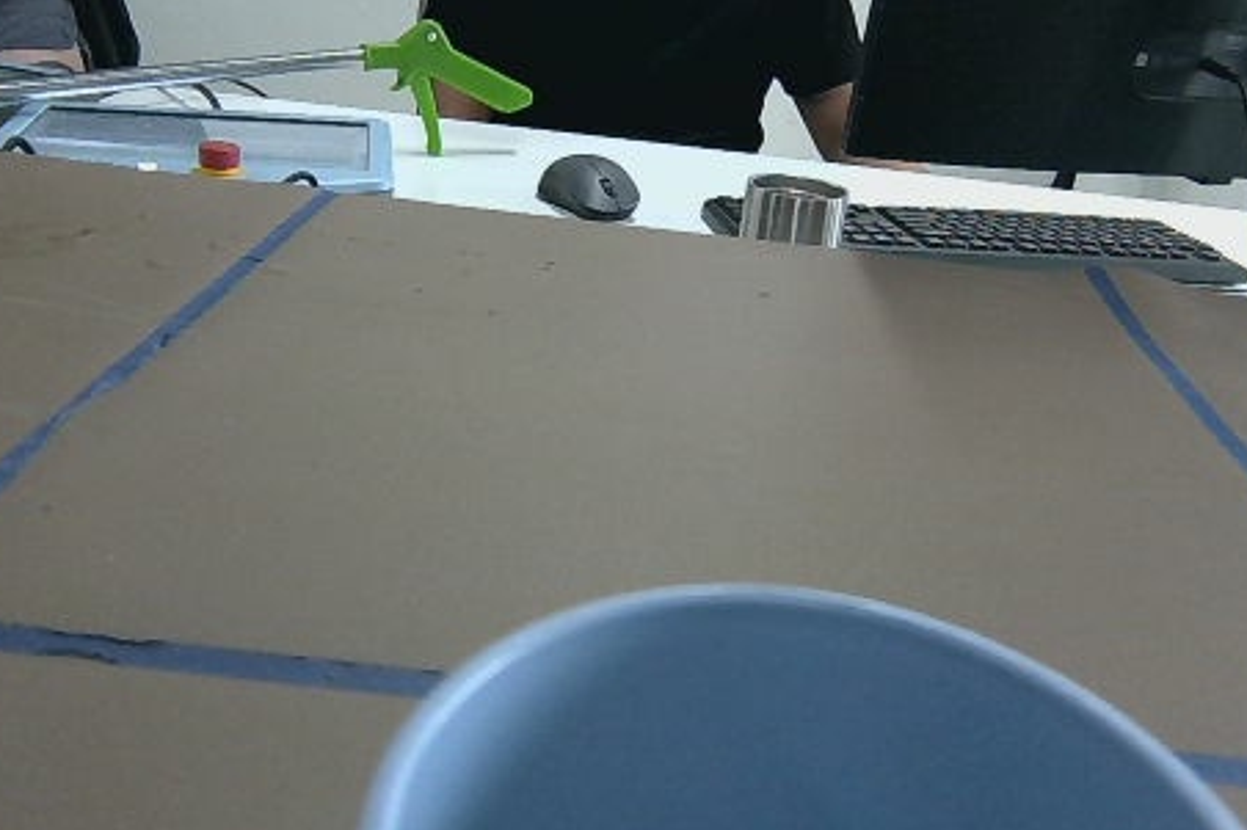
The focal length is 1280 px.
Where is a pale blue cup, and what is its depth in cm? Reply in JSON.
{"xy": [685, 795], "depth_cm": 14.3}
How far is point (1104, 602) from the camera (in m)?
0.361
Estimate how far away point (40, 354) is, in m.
0.437
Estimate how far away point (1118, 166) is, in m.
0.777
